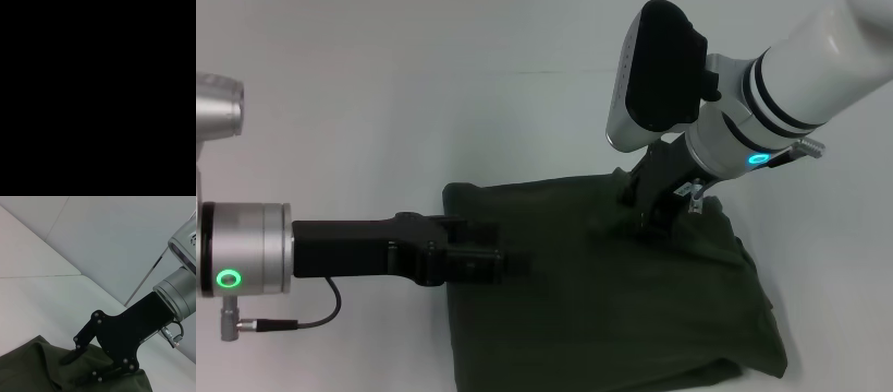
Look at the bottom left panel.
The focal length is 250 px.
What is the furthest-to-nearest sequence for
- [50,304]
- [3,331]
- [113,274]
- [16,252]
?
1. [113,274]
2. [16,252]
3. [50,304]
4. [3,331]

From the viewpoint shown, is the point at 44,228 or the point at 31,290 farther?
the point at 44,228

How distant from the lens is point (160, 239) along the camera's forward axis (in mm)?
737

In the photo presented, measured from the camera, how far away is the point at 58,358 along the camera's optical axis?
0.335 meters

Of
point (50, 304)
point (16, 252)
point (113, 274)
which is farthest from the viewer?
point (113, 274)

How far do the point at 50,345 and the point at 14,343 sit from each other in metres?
0.052

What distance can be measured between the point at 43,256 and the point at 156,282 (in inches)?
13.61

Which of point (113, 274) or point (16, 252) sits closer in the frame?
point (16, 252)

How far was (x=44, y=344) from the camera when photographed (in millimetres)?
346

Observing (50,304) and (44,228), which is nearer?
(50,304)

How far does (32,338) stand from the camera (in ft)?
1.290

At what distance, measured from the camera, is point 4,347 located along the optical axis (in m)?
0.344

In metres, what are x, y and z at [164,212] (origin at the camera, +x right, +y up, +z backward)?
(0.193, 0.239, -0.725)

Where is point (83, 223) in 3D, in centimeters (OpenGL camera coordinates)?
(-4.6, 23.1, -82.0)

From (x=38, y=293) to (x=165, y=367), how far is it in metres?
0.340

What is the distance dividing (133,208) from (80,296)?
324 mm

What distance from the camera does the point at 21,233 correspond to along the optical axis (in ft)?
2.630

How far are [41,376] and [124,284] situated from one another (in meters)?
0.527

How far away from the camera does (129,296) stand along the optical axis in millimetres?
790

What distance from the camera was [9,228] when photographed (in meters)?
0.769

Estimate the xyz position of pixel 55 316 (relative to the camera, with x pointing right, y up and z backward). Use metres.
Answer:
(-0.083, -0.044, -0.489)

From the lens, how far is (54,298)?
555 millimetres

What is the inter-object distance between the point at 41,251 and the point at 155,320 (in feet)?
1.868
